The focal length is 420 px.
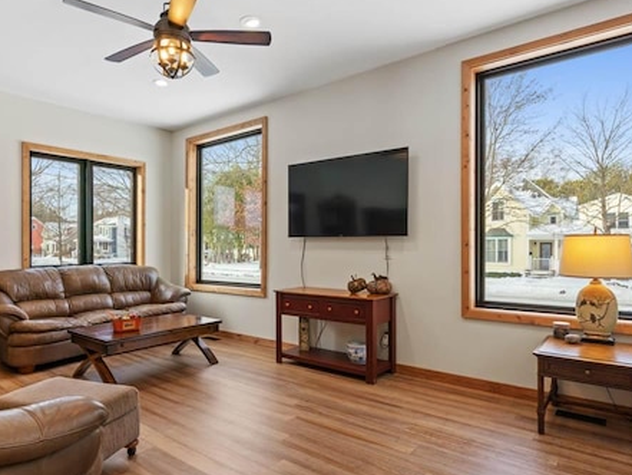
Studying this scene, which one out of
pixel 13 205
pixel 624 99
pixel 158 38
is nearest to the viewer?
pixel 158 38

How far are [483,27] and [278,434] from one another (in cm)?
341

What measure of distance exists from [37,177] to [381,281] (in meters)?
4.23

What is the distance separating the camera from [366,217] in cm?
409

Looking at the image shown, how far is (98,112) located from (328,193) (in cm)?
329

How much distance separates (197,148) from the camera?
19.6ft

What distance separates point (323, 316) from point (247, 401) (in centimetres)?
111

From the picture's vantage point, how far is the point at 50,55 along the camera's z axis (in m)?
3.62

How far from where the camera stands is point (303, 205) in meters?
4.55

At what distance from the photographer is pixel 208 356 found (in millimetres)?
4136

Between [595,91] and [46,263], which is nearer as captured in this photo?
[595,91]

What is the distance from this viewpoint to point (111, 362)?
4228 mm

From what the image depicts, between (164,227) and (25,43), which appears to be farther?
(164,227)

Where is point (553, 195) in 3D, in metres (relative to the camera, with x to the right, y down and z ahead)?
(1.84, -0.32, 3.45)

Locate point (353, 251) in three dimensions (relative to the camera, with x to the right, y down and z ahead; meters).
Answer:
(0.36, 0.15, 4.34)

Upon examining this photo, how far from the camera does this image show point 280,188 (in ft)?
16.2

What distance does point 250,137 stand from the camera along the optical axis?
5399 mm

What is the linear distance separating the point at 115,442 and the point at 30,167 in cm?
403

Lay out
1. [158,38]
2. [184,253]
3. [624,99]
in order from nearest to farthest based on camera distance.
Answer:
[158,38]
[624,99]
[184,253]

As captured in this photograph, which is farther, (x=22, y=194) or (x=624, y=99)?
(x=22, y=194)

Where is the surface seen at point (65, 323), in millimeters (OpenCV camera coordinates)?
(-2507, 857, 4025)

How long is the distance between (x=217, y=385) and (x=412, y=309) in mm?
1858

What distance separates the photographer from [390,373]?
12.9ft
